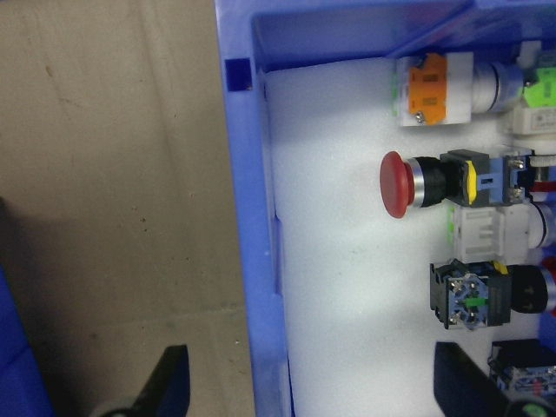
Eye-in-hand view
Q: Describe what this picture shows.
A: A blue plastic bin with a white bottom holds several electrical push-button switches along its right side, next to a plain brownish surface, with dark gripper fingertips at the bottom edge.
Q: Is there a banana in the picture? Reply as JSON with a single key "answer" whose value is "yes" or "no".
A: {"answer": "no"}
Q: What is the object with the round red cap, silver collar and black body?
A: a push-button switch
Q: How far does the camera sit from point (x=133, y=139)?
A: 27.1 cm.
